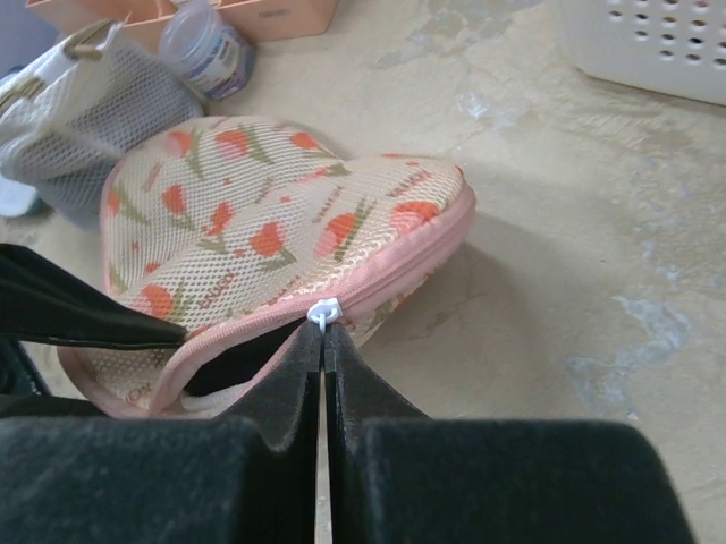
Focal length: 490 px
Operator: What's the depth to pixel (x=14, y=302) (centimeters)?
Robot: about 14.2 centimeters
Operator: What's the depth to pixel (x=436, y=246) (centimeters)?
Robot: about 16.3 centimeters
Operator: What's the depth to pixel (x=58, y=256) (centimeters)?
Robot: about 46.9 centimeters
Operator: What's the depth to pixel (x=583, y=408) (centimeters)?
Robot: about 22.7 centimeters
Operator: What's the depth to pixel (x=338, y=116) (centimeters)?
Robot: about 34.9 centimeters
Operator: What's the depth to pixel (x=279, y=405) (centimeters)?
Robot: about 8.2 centimeters
